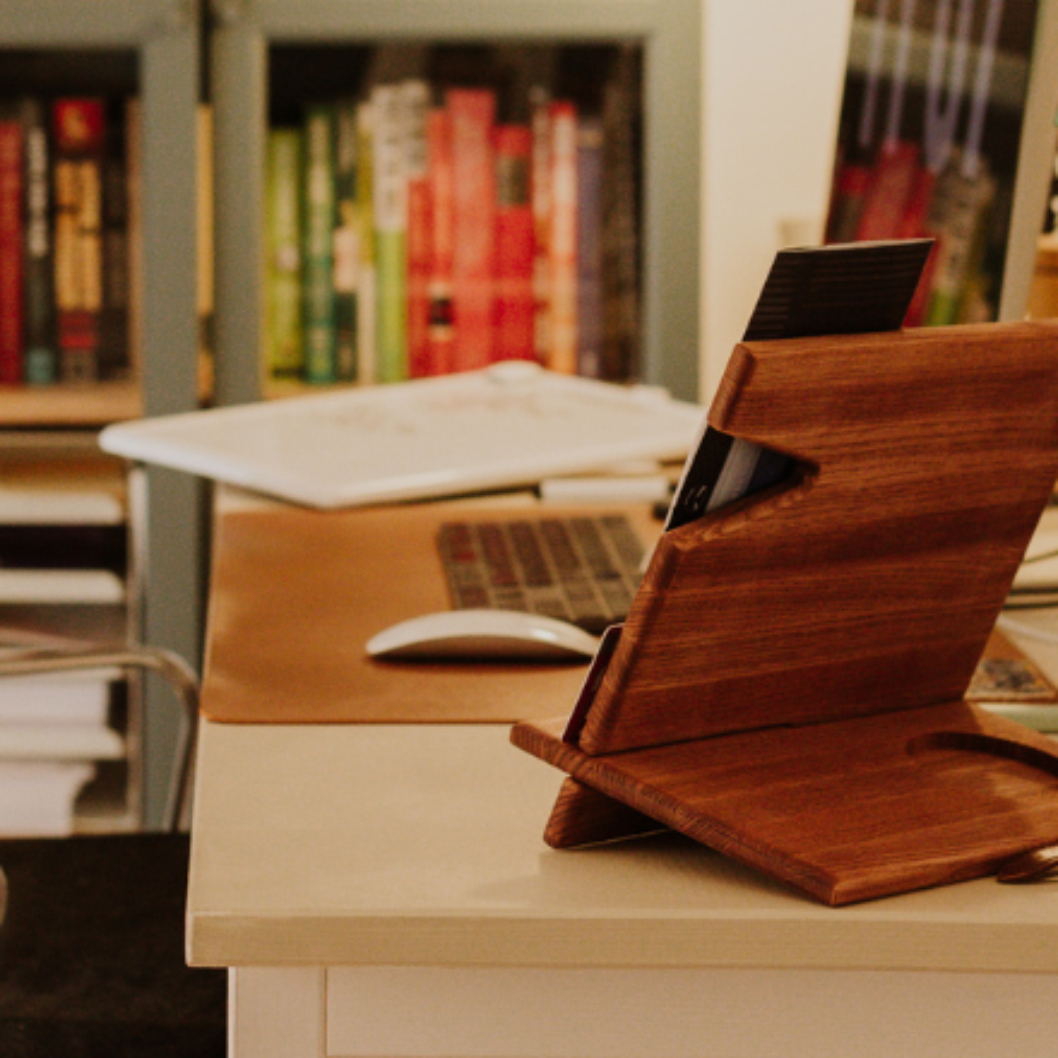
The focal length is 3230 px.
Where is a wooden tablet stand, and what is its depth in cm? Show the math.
Pixel: (847, 626)
Edges: (729, 852), (1006, 323)
Size in the image = √((1006 - 729)² + (852 - 323)²) = 597 px
Actual size ≈ 23.4 cm
Distance from the camera = focal length × actual size / size in the image = 3230 × 23.4 / 597 = 126.6 cm
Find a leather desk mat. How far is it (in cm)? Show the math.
Pixel: (354, 597)
Edges: (205, 609), (1056, 691)
Size in the image = √((1056 - 205)² + (691 - 609)²) = 855 px
Actual size ≈ 45.5 cm
Distance from the camera = focal length × actual size / size in the image = 3230 × 45.5 / 855 = 171.9 cm
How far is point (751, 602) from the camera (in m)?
1.258
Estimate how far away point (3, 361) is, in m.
2.703
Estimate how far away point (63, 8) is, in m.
2.532
